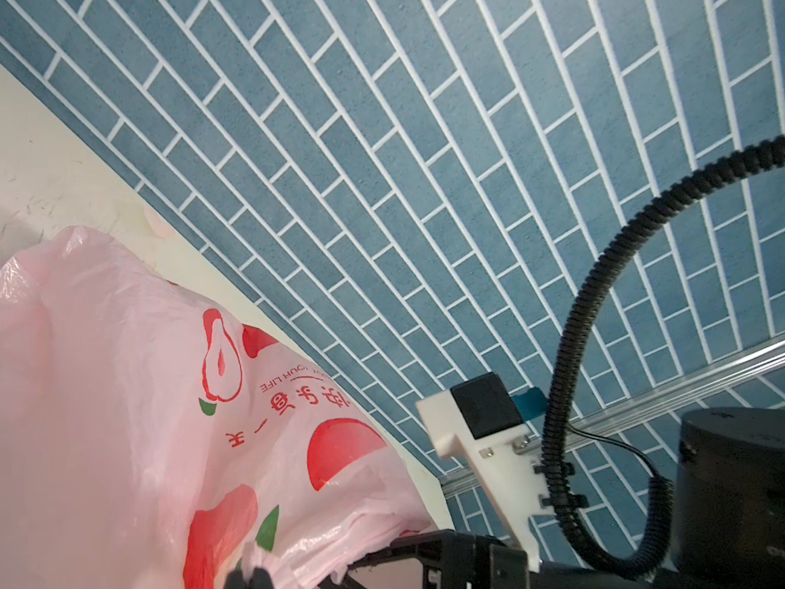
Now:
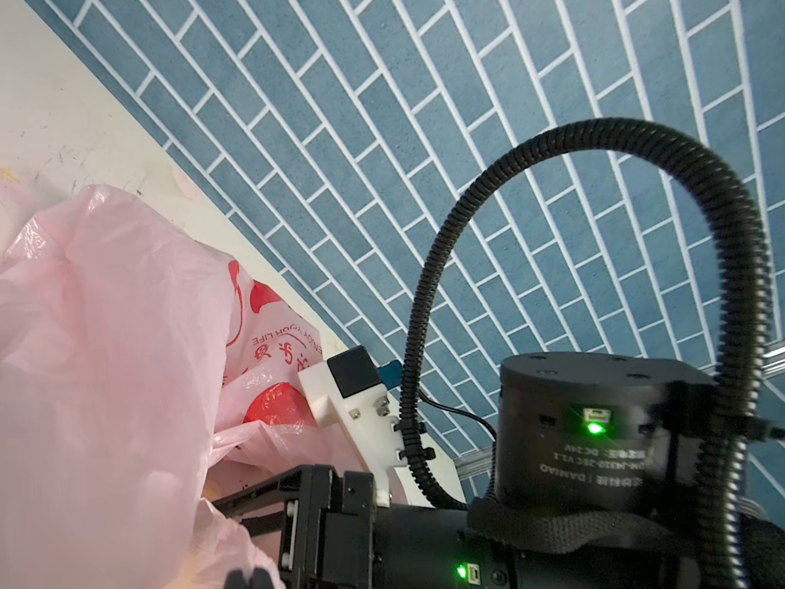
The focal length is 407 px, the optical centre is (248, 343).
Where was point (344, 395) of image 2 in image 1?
moved
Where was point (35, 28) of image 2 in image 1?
[5, 84]
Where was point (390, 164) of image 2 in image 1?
[355, 198]
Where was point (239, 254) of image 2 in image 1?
[212, 291]
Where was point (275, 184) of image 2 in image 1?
[246, 219]
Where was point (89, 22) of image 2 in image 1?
[59, 75]
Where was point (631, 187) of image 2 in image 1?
[584, 212]
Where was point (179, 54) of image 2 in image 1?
[147, 102]
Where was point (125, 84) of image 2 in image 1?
[96, 131]
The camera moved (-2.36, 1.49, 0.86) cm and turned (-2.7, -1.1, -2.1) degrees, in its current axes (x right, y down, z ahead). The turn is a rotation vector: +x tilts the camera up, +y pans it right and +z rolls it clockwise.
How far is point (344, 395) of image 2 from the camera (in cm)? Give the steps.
Match in image 1: it moved, so can't triangulate
Depth by eye ≈ 21.0 cm
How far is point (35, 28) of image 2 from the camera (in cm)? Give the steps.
Match in image 1: (5, 84)
Lens distortion: small, but non-square pixels can throw off triangulation
Depth by eye ≈ 43.9 cm
